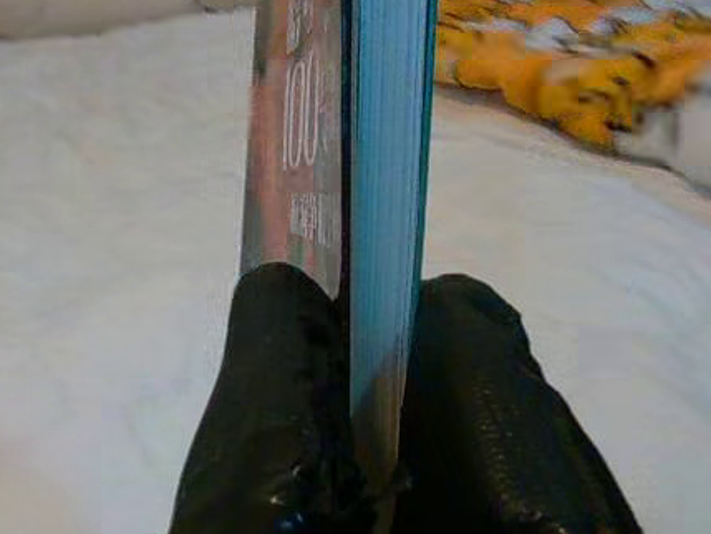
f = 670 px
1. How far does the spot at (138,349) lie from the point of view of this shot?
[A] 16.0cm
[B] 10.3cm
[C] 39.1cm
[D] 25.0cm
[C]
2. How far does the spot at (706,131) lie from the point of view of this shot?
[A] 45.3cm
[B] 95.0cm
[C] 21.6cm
[A]
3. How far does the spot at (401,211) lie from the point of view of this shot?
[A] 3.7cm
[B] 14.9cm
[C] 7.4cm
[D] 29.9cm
[C]
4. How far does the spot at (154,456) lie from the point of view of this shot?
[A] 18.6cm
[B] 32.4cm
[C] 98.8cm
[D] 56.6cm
[B]
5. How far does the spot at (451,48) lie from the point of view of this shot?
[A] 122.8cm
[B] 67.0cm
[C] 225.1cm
[B]
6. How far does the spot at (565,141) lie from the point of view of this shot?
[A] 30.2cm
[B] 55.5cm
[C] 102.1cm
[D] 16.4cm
[B]
